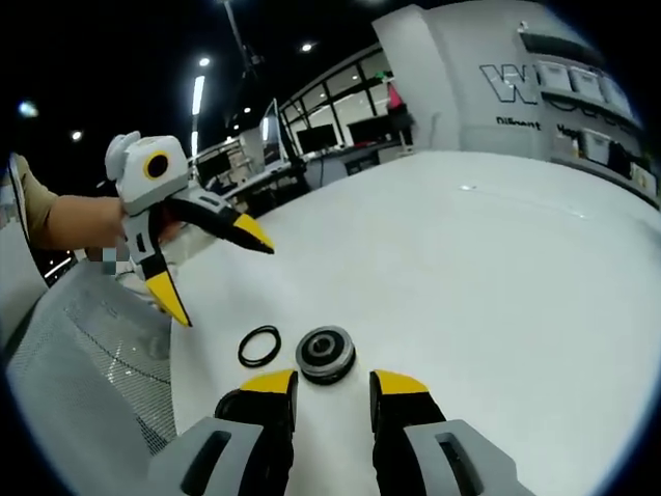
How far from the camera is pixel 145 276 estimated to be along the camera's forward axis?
0.130 metres

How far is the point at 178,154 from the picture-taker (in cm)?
16.2

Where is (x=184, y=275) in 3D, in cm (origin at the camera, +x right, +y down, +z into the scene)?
(-33.0, 5.6, 41.1)

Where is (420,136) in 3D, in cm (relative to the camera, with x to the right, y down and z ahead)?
(85.2, -108.3, 177.7)

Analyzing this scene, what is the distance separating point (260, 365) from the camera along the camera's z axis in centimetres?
16.0

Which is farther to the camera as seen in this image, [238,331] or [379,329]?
[238,331]

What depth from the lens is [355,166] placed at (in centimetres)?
191.4

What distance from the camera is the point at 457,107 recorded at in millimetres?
1363

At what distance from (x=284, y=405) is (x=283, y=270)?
0.233 m

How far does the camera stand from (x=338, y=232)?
350mm

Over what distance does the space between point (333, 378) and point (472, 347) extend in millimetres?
102

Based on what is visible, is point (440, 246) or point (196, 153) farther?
point (196, 153)

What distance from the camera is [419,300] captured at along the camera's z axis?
6.99 inches

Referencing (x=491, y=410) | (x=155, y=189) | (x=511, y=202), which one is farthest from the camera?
(x=511, y=202)

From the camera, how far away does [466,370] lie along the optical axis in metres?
0.106

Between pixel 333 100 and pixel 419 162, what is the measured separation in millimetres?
3123

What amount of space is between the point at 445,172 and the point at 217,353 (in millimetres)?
637
